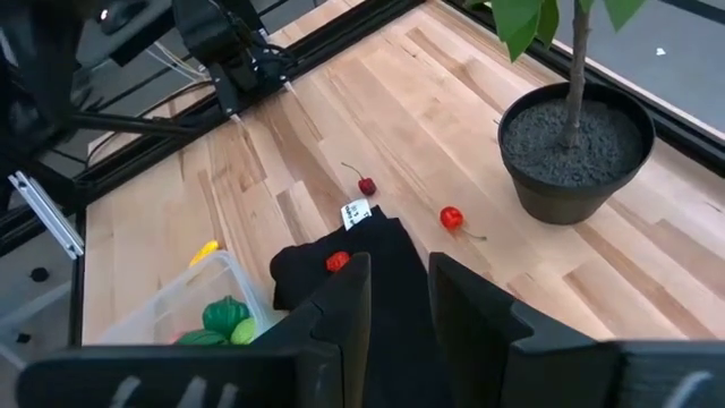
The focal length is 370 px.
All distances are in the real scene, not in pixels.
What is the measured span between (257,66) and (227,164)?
191 mm

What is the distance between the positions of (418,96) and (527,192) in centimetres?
25.9

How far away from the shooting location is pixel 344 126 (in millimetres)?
555

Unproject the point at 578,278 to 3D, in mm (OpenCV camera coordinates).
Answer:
(198, 69, 347)

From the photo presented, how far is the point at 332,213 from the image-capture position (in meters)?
0.473

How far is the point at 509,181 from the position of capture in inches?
16.68

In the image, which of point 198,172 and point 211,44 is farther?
point 198,172

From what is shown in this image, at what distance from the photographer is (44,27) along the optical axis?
20.2 centimetres

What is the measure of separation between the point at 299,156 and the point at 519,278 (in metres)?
0.346

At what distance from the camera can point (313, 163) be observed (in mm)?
532

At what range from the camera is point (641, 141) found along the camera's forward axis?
305 millimetres

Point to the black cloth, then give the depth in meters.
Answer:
(385, 255), 0.410 meters

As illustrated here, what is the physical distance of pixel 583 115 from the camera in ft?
1.123

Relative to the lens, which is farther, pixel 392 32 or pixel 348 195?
pixel 392 32

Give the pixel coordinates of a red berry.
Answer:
(337, 261)

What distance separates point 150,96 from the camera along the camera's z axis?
2.537 m

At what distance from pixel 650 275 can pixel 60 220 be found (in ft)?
2.585

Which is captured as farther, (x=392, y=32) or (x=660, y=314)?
(x=392, y=32)

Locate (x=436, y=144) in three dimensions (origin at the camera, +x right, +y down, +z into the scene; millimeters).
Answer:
(88, -80, 484)
